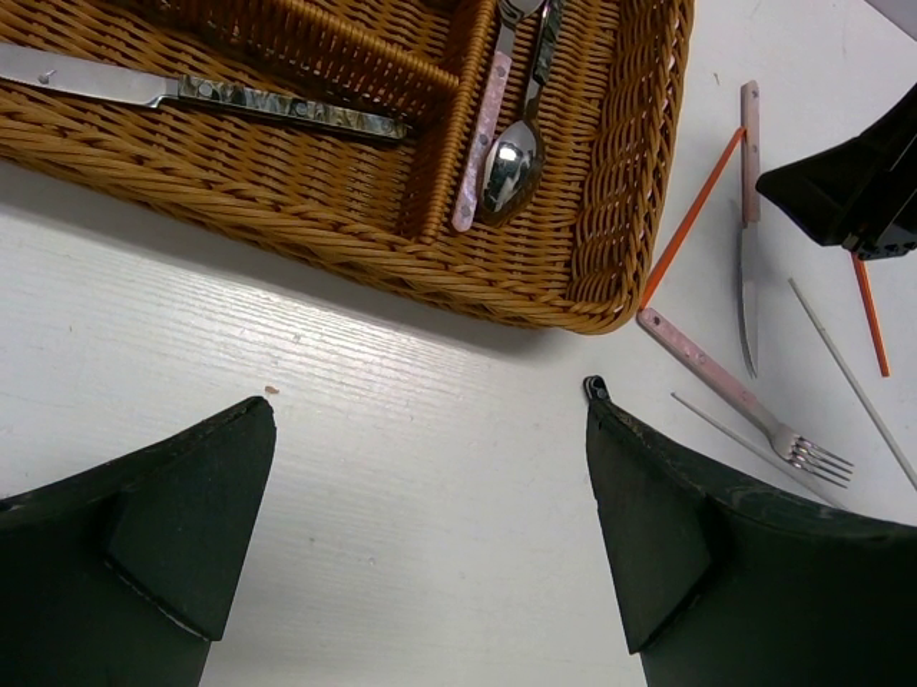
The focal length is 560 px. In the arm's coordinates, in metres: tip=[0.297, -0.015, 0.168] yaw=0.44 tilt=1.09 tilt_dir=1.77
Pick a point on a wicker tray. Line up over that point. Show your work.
Wicker tray: pixel (387, 246)
Going straight down, the gripper lands at: (311, 421)
Error right in the image ≈ 0.019 m
Error up in the image ≈ 0.077 m
Image right, in the arm's axes = (cos(yaw), sin(yaw)) = (cos(0.44), sin(0.44)) = (0.905, 0.426)
Image up, in the arm's axes = (-sin(yaw), cos(yaw)) = (-0.426, 0.905)
Move = error right × image right + error up × image up = 0.019 × (0.905, 0.426) + 0.077 × (-0.426, 0.905) = (-0.016, 0.078) m
New position = tip + move = (0.297, -0.015) + (-0.016, 0.078) = (0.281, 0.063) m
Distance to move = √((-0.016)² + 0.078²) = 0.080 m
Lined up to begin with (within 0.02 m)? 0.080 ≥ 0.02, so no
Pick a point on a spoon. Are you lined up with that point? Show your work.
Spoon: pixel (485, 129)
Going straight down, the gripper lands at: (311, 421)
Error right in the image ≈ 0.089 m
Error up in the image ≈ 0.169 m
Image right, in the arm's axes = (cos(yaw), sin(yaw)) = (cos(0.44), sin(0.44)) = (0.905, 0.426)
Image up, in the arm's axes = (-sin(yaw), cos(yaw)) = (-0.426, 0.905)
Move = error right × image right + error up × image up = 0.089 × (0.905, 0.426) + 0.169 × (-0.426, 0.905) = (0.009, 0.191) m
New position = tip + move = (0.297, -0.015) + (0.009, 0.191) = (0.306, 0.176) m
Distance to move = √(0.009² + 0.191²) = 0.191 m
Lined up (within 0.02 m)? 0.191 ≥ 0.02, so no
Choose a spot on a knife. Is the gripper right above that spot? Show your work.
Knife: pixel (750, 92)
Going straight down, the gripper lands at: (311, 421)
Error right in the image ≈ 0.331 m
Error up in the image ≈ 0.263 m
Image right, in the arm's axes = (cos(yaw), sin(yaw)) = (cos(0.44), sin(0.44)) = (0.905, 0.426)
Image up, in the arm's axes = (-sin(yaw), cos(yaw)) = (-0.426, 0.905)
Move = error right × image right + error up × image up = 0.331 × (0.905, 0.426) + 0.263 × (-0.426, 0.905) = (0.188, 0.379) m
New position = tip + move = (0.297, -0.015) + (0.188, 0.379) = (0.485, 0.364) m
Distance to move = √(0.188² + 0.379²) = 0.423 m
Lined up (within 0.02 m)? 0.423 ≥ 0.02, so no
